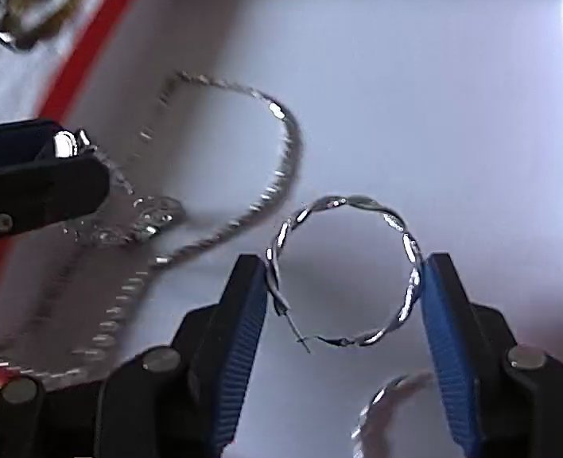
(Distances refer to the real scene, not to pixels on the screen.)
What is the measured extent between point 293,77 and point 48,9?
19.7cm

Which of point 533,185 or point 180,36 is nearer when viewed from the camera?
point 533,185

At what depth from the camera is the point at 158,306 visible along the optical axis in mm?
173

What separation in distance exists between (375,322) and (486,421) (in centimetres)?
7.7

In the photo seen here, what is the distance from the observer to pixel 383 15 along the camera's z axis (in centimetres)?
19.0

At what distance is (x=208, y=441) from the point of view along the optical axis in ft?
0.245

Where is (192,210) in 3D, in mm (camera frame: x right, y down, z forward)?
(-34, -6, 184)

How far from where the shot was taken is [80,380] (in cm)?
16.9

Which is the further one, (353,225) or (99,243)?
(99,243)

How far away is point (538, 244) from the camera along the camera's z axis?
0.453 feet

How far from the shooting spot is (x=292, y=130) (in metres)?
0.184

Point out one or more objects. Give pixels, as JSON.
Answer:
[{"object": "twisted silver hoop earring", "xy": [407, 240]}]

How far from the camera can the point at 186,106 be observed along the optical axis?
20.5cm

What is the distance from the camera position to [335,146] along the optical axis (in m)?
0.175

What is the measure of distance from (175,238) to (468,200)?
0.106m

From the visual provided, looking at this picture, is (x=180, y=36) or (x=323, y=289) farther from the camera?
(x=180, y=36)

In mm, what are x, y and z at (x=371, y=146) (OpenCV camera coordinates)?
(32, -29, 170)

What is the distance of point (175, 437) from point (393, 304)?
91mm
